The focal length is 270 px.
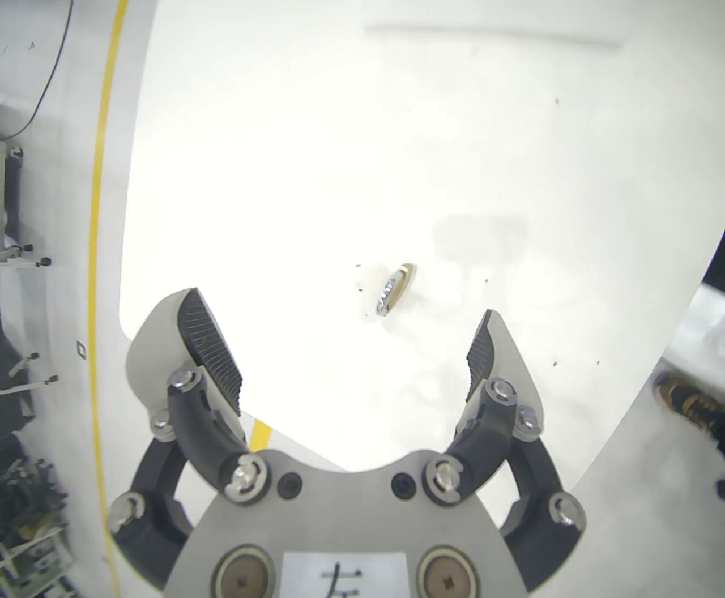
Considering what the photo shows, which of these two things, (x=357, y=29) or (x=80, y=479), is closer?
(x=357, y=29)

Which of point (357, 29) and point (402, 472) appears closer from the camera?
point (402, 472)

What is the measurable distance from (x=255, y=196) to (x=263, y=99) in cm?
9.5

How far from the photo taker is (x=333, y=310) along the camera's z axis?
0.926 feet

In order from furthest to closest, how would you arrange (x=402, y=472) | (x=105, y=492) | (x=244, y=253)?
(x=105, y=492) > (x=244, y=253) > (x=402, y=472)

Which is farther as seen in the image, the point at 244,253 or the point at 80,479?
the point at 80,479

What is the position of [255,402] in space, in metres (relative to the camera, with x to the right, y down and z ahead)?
(-0.123, 0.131, 0.341)

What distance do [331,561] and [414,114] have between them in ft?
0.90

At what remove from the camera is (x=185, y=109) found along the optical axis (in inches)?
11.72

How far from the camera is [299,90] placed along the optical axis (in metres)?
0.25

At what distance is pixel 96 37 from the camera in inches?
52.04

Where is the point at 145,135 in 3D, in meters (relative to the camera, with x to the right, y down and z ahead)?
(-0.262, -0.208, 0.325)

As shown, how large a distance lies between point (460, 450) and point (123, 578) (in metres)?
4.58

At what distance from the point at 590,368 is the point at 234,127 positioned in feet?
1.35

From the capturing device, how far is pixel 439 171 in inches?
8.83

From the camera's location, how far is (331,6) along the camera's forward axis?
225 mm

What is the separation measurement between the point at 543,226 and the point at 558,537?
0.704 feet

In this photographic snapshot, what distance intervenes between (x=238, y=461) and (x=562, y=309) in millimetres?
254

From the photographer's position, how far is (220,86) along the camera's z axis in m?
0.28

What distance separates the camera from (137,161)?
0.34 meters

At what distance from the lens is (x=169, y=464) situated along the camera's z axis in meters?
0.07

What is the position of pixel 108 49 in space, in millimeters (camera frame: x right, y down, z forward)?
(-1336, -1366, 1300)

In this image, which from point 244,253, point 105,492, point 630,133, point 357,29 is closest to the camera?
point 630,133
